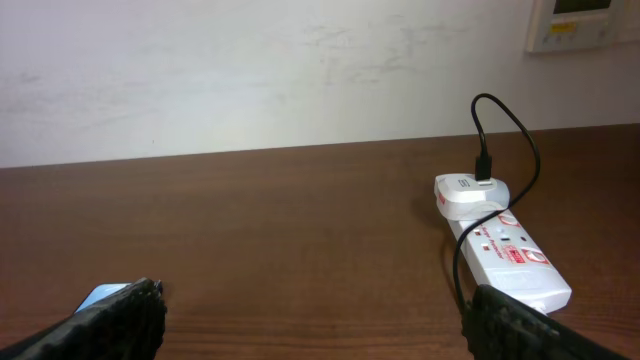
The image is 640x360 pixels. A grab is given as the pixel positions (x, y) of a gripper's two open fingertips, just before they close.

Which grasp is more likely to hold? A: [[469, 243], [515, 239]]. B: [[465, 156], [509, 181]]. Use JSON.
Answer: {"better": "B", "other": "too_narrow"}

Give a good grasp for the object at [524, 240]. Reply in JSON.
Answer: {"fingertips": [[447, 244], [537, 238]]}

